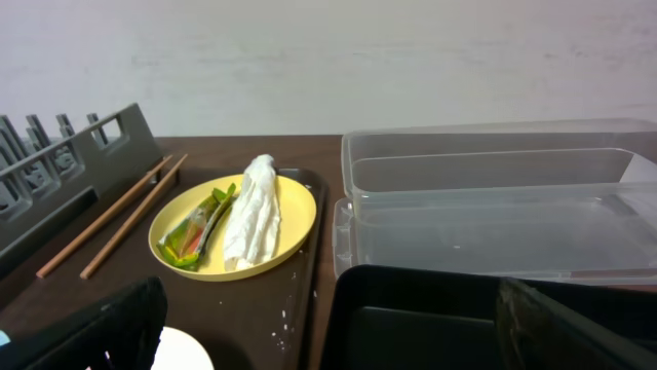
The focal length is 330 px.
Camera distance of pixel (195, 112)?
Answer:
Roughly 62.3 centimeters.
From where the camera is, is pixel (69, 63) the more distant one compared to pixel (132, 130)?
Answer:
Yes.
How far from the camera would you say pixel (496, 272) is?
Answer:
Roughly 29.7 centimeters.
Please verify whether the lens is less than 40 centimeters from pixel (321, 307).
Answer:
Yes.
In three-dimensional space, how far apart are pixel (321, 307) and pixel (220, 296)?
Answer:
Roughly 9.5 centimeters.
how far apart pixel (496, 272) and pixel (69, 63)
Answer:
Roughly 75.5 centimeters.
